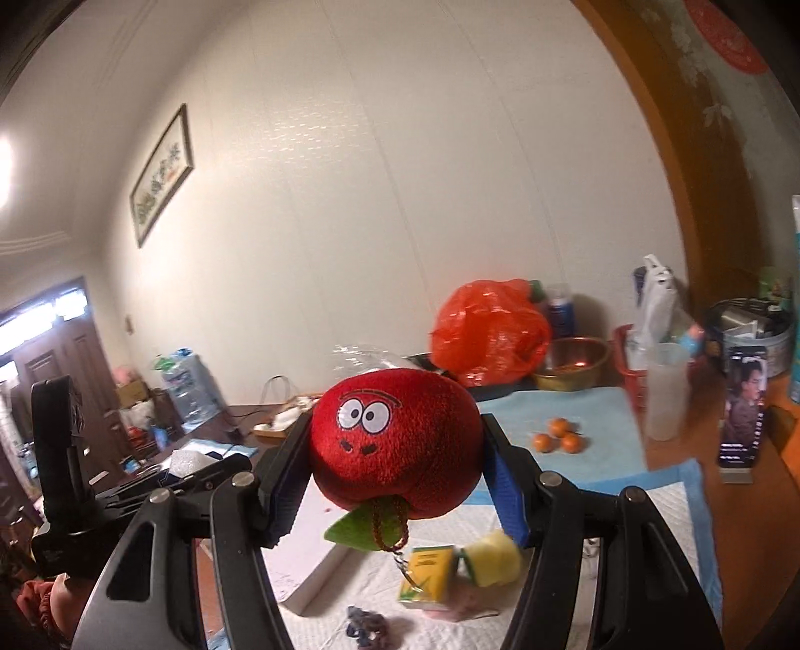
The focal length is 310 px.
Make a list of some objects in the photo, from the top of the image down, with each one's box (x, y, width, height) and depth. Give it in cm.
framed picture: [130, 104, 64, 144]; 122.2 cm
red plastic bag: [430, 279, 122, 107]; 63.6 cm
red plastic basket: [612, 324, 91, 88]; 39.8 cm
brass bowl: [532, 337, 78, 55]; 61.7 cm
small orange fruit: [549, 418, 23, 20]; 45.7 cm
small orange fruit: [561, 432, 23, 22]; 41.3 cm
small orange fruit: [532, 433, 22, 21]; 44.4 cm
white box: [262, 478, 86, 137]; 34.8 cm
yellow sponge: [462, 529, 60, 59]; 24.3 cm
yellow green small box: [398, 545, 60, 65]; 24.7 cm

